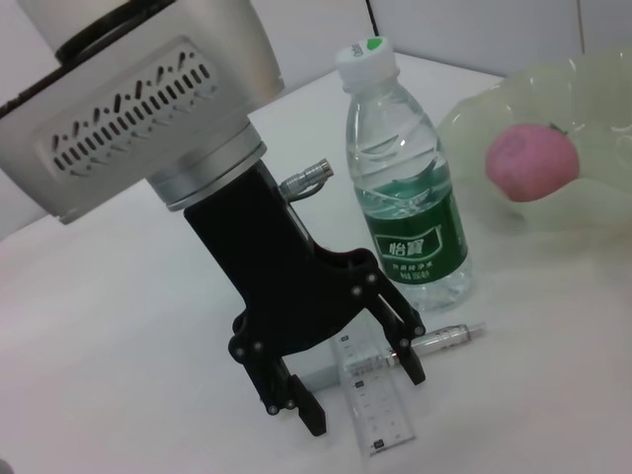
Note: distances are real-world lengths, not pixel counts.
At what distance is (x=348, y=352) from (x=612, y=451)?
0.162m

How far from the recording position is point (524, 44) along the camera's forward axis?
24.42 inches

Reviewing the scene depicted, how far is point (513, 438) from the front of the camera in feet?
1.016

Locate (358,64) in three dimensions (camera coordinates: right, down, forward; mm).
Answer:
(19, -93, 321)

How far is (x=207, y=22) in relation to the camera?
0.666 feet

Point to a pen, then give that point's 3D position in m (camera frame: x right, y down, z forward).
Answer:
[438, 340], at (0.072, 0.063, 0.371)

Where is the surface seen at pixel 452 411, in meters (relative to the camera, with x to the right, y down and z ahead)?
(0.072, 0.096, 0.335)

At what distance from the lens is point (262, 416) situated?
378 mm

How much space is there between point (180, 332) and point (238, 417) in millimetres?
119

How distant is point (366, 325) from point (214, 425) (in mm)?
119

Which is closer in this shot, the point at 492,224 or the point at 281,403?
the point at 281,403

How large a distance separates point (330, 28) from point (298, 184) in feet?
2.126

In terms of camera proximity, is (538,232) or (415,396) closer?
(415,396)

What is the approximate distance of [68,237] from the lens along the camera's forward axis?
70.4cm

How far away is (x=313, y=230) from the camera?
0.541 m

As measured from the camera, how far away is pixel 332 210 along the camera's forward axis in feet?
1.837

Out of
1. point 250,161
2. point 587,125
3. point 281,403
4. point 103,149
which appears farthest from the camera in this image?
point 587,125

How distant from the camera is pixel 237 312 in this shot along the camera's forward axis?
1.562 feet
